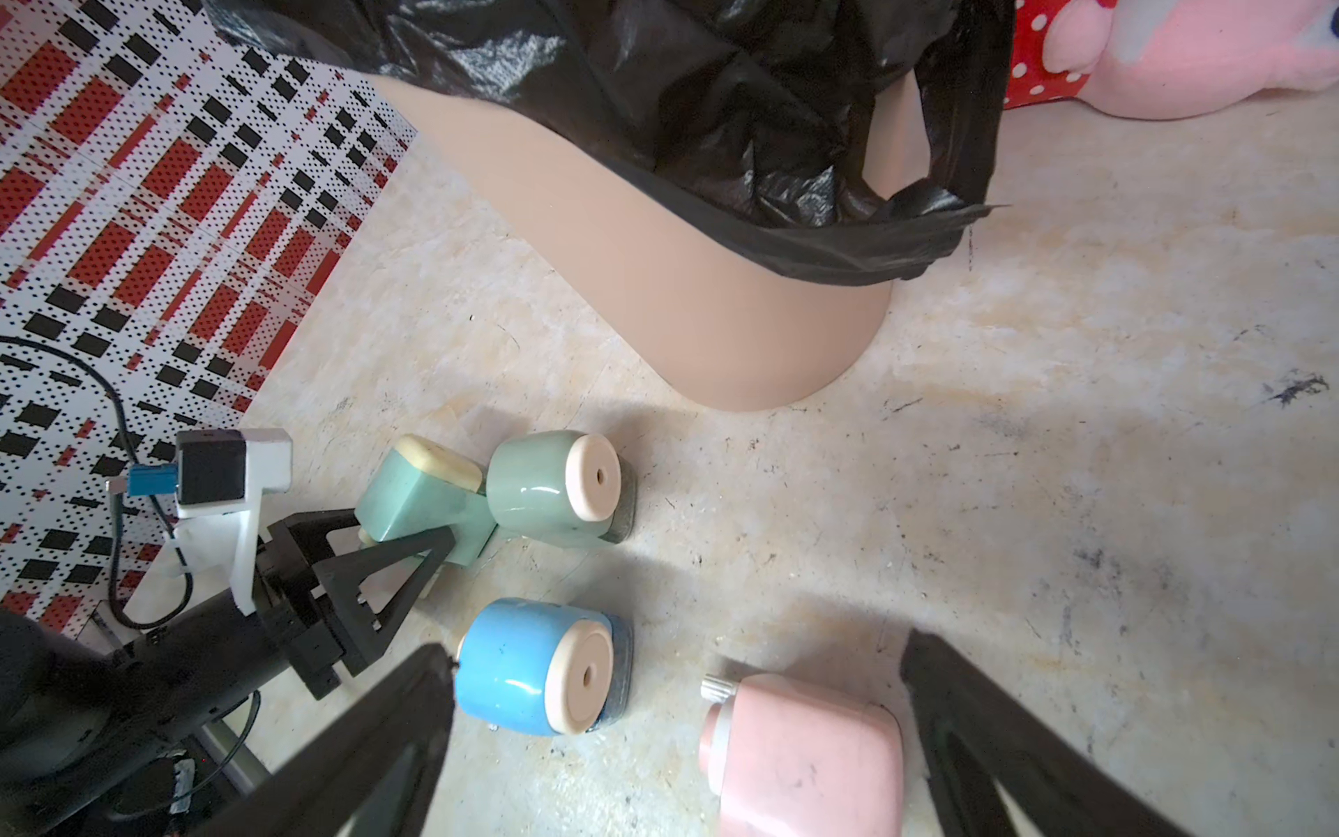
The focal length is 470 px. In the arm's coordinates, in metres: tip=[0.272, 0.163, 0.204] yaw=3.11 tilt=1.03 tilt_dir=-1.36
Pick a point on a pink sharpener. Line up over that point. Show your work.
Pink sharpener: at (803, 755)
Spot straight below the gripper: (783, 691)
Error right in the image ≈ 0.006 m
Error up in the image ≈ -0.020 m
Image right, in the arm's axes = (cos(yaw), sin(yaw)) = (cos(3.11), sin(3.11)) = (-1.000, 0.032)
Image up, in the arm's axes = (-sin(yaw), cos(yaw)) = (-0.032, -1.000)
Move = error right × image right + error up × image up = 0.006 × (-1.000, 0.032) + (-0.020) × (-0.032, -1.000) = (-0.005, 0.020) m
Target = tip + move = (0.272, 0.163) + (-0.005, 0.020) = (0.267, 0.183) m
Distance to move = √((-0.005)² + 0.020²) = 0.021 m
Lined up to begin with (within 0.02 m)? 0.021 ≥ 0.02, so no
